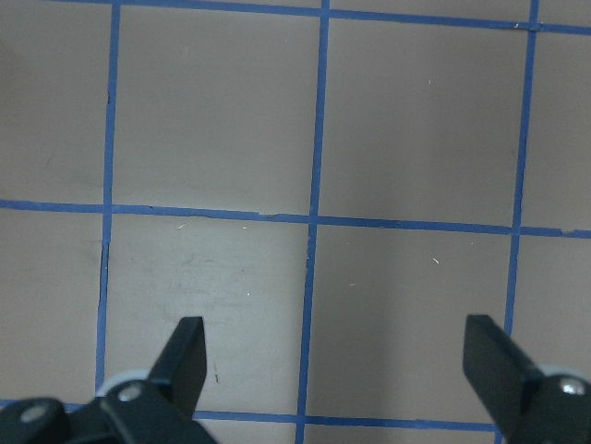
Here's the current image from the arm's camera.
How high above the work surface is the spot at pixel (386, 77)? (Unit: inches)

0.0 inches

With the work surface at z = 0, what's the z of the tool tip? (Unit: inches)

13.7 inches

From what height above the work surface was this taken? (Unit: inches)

19.9 inches

